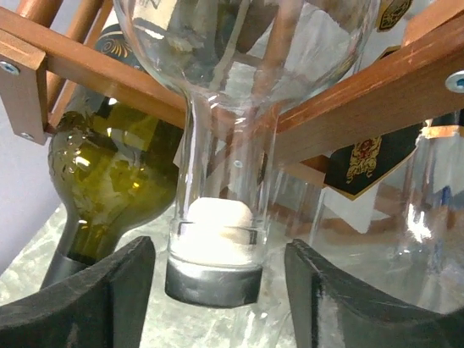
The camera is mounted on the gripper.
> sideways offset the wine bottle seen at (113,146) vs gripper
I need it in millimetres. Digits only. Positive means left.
55
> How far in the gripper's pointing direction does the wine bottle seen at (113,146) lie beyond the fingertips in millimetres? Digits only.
60
